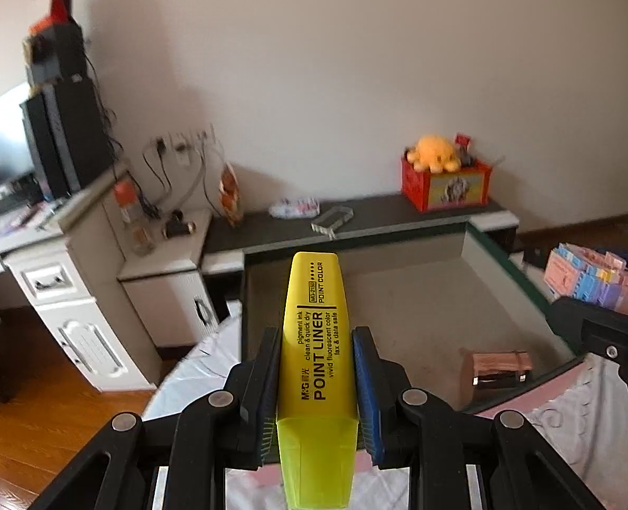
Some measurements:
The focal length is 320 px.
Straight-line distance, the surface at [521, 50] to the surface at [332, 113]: 96.6 cm.
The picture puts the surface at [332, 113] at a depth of 112.1 cm.
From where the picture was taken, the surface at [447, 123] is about 119.1 cm away.
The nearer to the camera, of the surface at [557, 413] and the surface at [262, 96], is the surface at [557, 413].
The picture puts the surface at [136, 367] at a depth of 95.4 cm.
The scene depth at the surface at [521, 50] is 102.4 cm.
